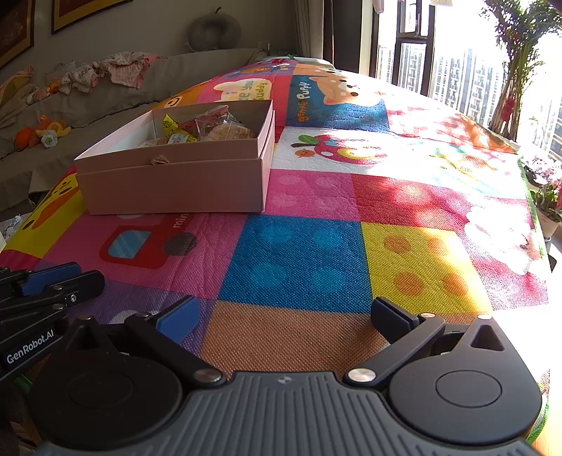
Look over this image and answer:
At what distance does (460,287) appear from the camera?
16.3 centimetres

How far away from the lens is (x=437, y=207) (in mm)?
250

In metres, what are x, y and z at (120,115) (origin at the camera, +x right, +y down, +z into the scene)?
(-0.873, -0.651, 1.087)

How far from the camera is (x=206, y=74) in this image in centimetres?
120.9

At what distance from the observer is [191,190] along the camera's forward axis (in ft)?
0.72

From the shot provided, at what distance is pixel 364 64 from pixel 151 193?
13.991 ft

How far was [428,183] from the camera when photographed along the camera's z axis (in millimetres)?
293

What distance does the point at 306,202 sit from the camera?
0.25 meters

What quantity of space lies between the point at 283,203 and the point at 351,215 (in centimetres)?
6.4

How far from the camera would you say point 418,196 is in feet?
0.87

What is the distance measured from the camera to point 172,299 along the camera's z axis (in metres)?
0.16

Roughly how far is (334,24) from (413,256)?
1.41 m

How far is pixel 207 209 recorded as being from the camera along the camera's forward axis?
0.761 feet

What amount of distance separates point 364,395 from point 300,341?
0.303 feet

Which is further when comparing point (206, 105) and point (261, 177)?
point (206, 105)

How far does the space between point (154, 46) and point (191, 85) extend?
448mm

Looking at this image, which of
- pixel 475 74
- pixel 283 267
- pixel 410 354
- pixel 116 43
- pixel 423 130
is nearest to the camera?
pixel 410 354

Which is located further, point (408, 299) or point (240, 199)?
point (240, 199)

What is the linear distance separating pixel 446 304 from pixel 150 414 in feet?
0.59

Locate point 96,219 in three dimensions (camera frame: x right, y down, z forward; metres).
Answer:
(-0.201, -0.019, 0.228)

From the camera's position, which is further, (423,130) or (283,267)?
(423,130)

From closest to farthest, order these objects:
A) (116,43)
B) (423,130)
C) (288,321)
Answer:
(288,321) < (423,130) < (116,43)

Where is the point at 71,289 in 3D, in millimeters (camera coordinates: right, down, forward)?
(-142, 35, 129)
